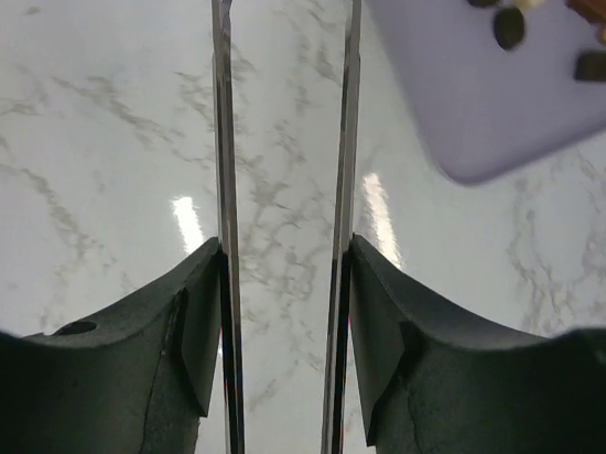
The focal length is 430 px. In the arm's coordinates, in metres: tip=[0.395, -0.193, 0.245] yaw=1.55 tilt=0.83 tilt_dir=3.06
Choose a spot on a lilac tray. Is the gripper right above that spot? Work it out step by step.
Lilac tray: at (495, 109)
Spot straight below the gripper: (271, 198)
Gap right in the picture ≈ 0.201 m
Gap up in the picture ≈ 0.077 m
Picture right, in the arm's axes = (cos(yaw), sin(yaw)) = (cos(1.55), sin(1.55)) = (0.021, 1.000)
Picture up, in the arm's axes = (-sin(yaw), cos(yaw)) = (-1.000, 0.021)
Move = gap right × picture right + gap up × picture up = 0.201 × (0.021, 1.000) + 0.077 × (-1.000, 0.021) = (-0.073, 0.203) m
New position = tip + move = (0.395, -0.193) + (-0.073, 0.203) = (0.322, 0.010) m
Length of the move = √((-0.073)² + 0.203²) = 0.216 m
Lined up (within 0.02 m)? 0.216 ≥ 0.02, so no
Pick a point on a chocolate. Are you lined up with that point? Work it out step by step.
Chocolate: at (595, 65)
Spot straight below the gripper: (271, 198)
Gap right in the picture ≈ 0.280 m
Gap up in the picture ≈ 0.113 m
Picture right, in the arm's axes = (cos(yaw), sin(yaw)) = (cos(1.55), sin(1.55)) = (0.021, 1.000)
Picture up, in the arm's axes = (-sin(yaw), cos(yaw)) = (-1.000, 0.021)
Move = gap right × picture right + gap up × picture up = 0.280 × (0.021, 1.000) + 0.113 × (-1.000, 0.021) = (-0.107, 0.282) m
New position = tip + move = (0.395, -0.193) + (-0.107, 0.282) = (0.288, 0.089) m
Length of the move = √((-0.107)² + 0.282²) = 0.302 m
Lined up (within 0.02 m)? 0.302 ≥ 0.02, so no
